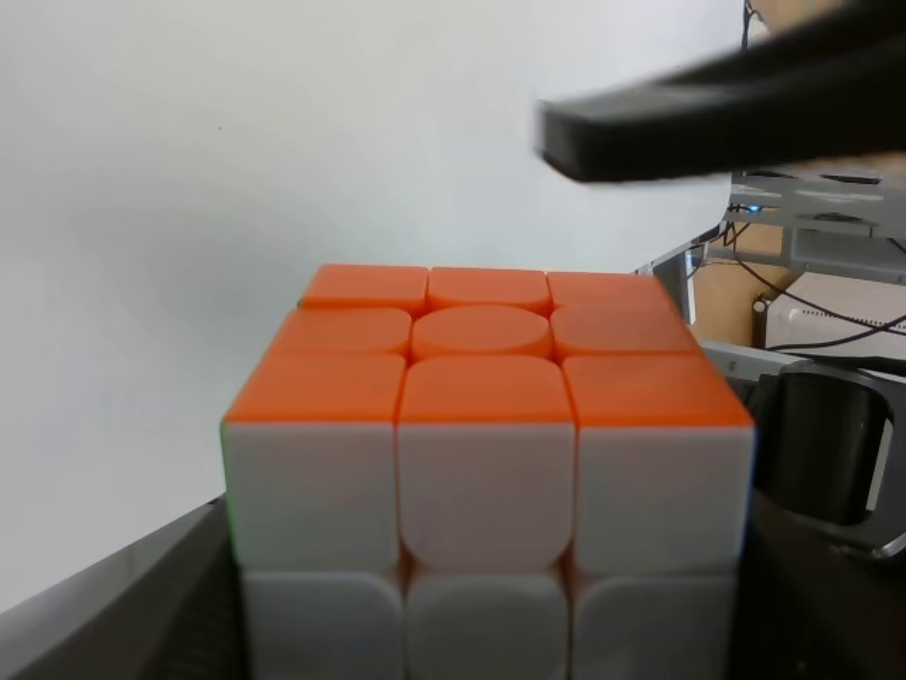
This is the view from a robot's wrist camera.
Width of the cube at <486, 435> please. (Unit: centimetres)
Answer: 1.7
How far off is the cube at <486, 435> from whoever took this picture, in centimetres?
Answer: 8.4
